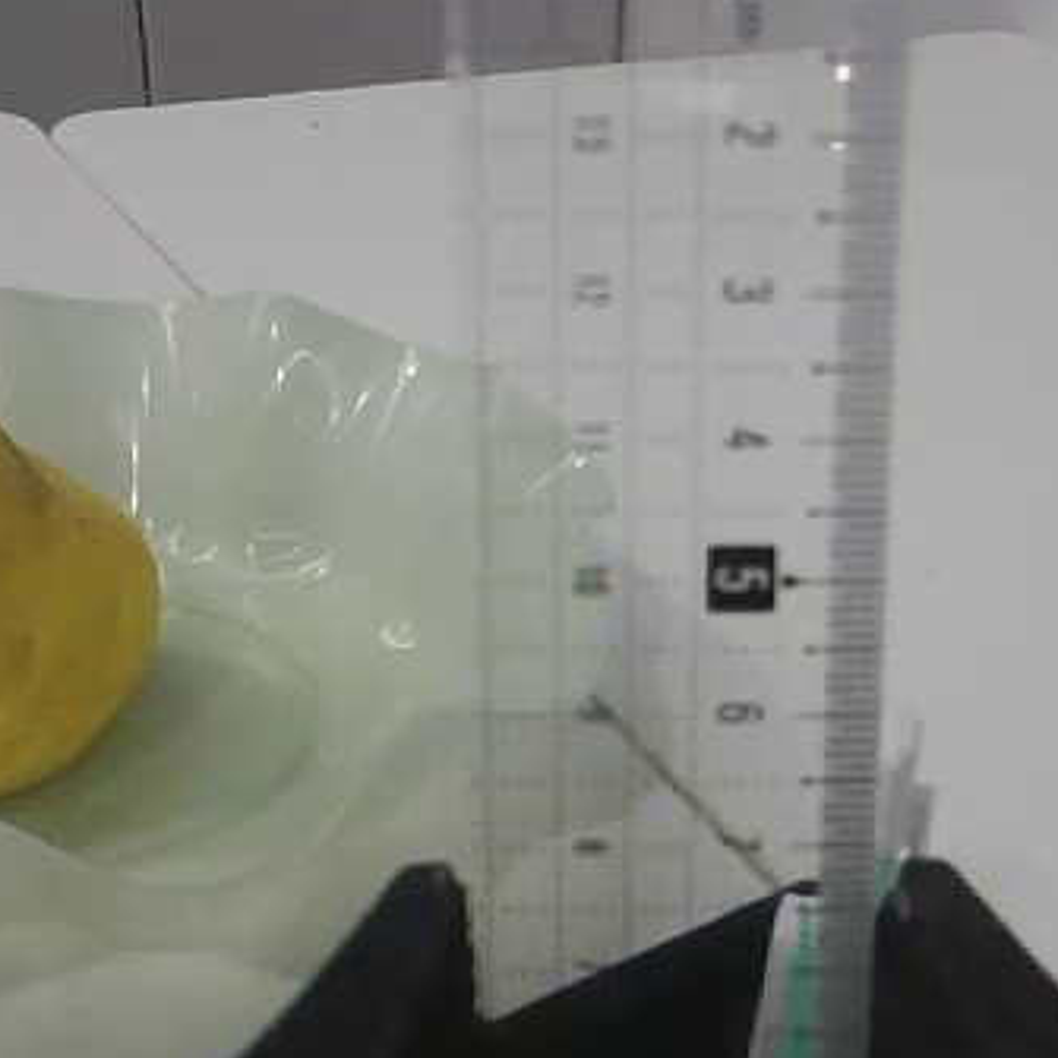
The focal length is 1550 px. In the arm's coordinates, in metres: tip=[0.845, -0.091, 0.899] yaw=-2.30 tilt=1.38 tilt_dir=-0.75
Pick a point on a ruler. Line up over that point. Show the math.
Ruler: pixel (677, 421)
Going straight down, the gripper lands at: (658, 937)
Gap right in the image ≈ -0.004 m
Gap up in the image ≈ 0.017 m
Image right, in the arm's axes = (cos(yaw), sin(yaw)) = (cos(-2.30), sin(-2.30)) = (-0.666, -0.746)
Image up, in the arm's axes = (-sin(yaw), cos(yaw)) = (0.746, -0.666)
Move = gap right × image right + gap up × image up = -0.004 × (-0.666, -0.746) + 0.017 × (0.746, -0.666) = (0.015, -0.008) m
Goal = tip + move = (0.845, -0.091) + (0.015, -0.008) = (0.860, -0.099) m
Distance to move = √(0.015² + (-0.008)²) = 0.017 m
Lined up before moving (within 0.02 m)? 0.017 < 0.02, so yes
